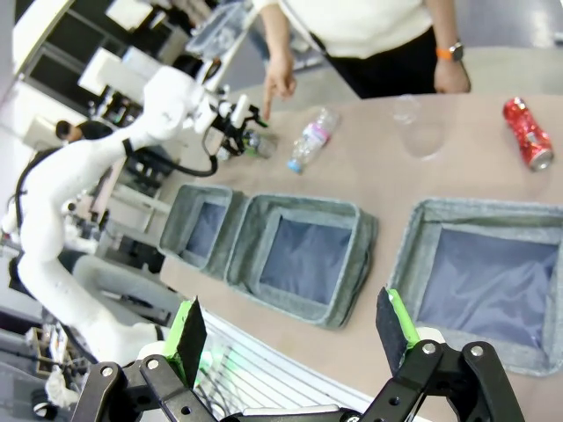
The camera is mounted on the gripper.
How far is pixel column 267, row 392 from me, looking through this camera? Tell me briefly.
Around 76.2 cm.

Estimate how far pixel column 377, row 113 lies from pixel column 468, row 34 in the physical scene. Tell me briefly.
Somewhere around 148.1 cm.

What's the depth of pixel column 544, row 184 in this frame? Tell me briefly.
Roughly 39.8 cm from the viewpoint.

